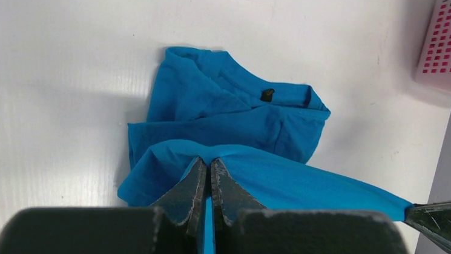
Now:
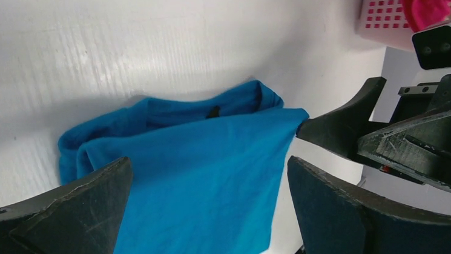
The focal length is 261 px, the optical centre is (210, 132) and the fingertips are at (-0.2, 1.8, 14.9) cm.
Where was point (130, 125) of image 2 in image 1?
[209, 65]
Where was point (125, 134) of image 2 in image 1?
[203, 71]
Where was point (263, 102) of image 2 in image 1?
[310, 105]
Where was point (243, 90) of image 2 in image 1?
[296, 89]
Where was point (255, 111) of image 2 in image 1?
[303, 110]
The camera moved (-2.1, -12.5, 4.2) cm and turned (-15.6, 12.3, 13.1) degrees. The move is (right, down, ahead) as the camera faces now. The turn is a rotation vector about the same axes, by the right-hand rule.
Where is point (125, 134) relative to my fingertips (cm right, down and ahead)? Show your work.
In image 1: (203, 71)
Lens distortion: small
Without the rotation = (203, 71) rotated by (15.6, -12.3, -13.1) degrees = (117, -4)
Disparity in y = -4 - 134 = -138 px
Pixels from centre = -4 - 132 = -136 px
Depth = (focal length · move down - pixels from centre · move ahead) / disparity = (261 · (-12.5) - (-136) · 4.2) / (-138) = (-3262.5 - (-571.2)) / (-138) = -2691.3 / (-138) = 19.5 cm
Right of the camera = (x - centre x) · depth / focal length = (125 - 210) · 19.5 / 261 = -6.4 cm
Down from the camera = (y - centre y) · depth / focal length = (134 - 132) · 19.5 / 261 = 0.1 cm
Offset = (right, down, depth) - fingertips = (-6.4, 0.1, 19.5) - (-0.2, 1.8, 14.9) = (-6.2, -1.7, 4.6) cm
Between the fingers? no
